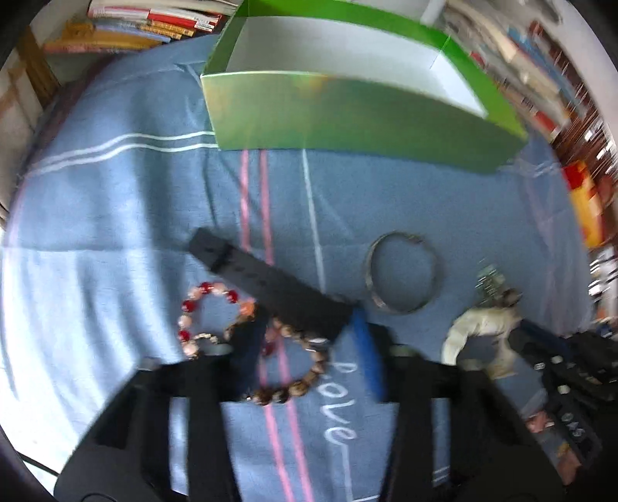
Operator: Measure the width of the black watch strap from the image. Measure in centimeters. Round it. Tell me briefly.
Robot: Around 2 centimeters across.
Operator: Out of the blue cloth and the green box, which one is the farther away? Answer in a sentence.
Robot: It's the blue cloth.
